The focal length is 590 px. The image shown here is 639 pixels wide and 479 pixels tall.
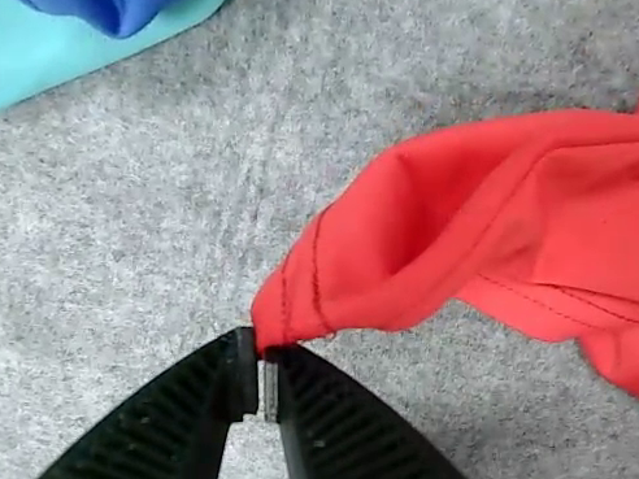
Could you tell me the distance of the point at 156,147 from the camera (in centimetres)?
19.0

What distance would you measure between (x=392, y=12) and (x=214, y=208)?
0.083 metres

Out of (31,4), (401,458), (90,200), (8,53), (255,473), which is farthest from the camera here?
(255,473)

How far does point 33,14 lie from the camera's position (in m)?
0.156

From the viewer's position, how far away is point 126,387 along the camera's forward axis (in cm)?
21.8

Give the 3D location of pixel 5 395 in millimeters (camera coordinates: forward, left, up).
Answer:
(218, 119, -59)

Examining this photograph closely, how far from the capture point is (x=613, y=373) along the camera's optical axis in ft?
0.687

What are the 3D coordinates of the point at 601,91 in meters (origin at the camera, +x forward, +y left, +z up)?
(0.191, -0.087, 0.046)

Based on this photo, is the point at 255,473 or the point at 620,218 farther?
the point at 255,473

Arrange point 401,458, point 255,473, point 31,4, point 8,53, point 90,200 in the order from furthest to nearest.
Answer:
point 255,473, point 90,200, point 8,53, point 31,4, point 401,458

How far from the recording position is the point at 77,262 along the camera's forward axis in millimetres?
202

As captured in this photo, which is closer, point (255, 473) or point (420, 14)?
point (420, 14)

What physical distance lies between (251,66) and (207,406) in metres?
0.116

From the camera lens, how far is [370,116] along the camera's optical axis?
0.190 m

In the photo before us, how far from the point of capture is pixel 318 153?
19.3 centimetres

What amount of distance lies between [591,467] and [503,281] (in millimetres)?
98

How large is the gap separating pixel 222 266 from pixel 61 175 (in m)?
0.061

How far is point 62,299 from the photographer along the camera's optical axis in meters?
0.206

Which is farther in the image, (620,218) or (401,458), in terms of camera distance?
(620,218)

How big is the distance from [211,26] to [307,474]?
0.139 metres

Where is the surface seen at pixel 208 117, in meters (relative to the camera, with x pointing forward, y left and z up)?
(0.188, 0.036, 0.039)

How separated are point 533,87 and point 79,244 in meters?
0.157

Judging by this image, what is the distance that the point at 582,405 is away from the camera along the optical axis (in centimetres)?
22.6
